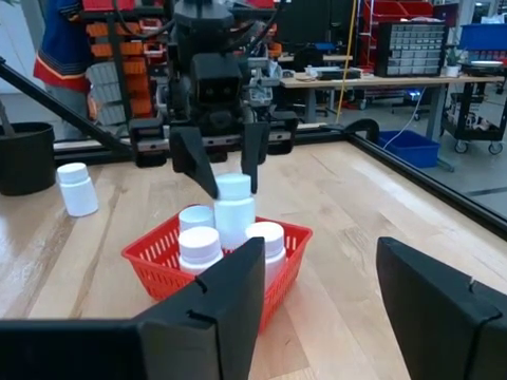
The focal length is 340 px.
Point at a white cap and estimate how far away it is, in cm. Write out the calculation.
Position in the image: (235, 181)
Opposite edges: (218, 186), (250, 186)
Apparent span = 250 - 218 = 32 px
Actual span ≈ 3.1 cm
Depth = focal length × actual span / apparent span = 340 × 3.1 / 32 = 32.9 cm
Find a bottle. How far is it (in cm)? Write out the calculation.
Position in the image: (79, 196)
Opposite edges: (70, 164), (85, 215)
Apparent span = √((85 - 70)² + (215 - 164)²) = 53 px
Actual span ≈ 7.5 cm
Depth = focal length × actual span / apparent span = 340 × 7.5 / 53 = 48.1 cm
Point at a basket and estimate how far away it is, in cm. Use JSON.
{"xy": [152, 264], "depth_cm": 29.7}
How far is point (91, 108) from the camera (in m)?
2.516
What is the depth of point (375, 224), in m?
0.464
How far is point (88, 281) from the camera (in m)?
0.359
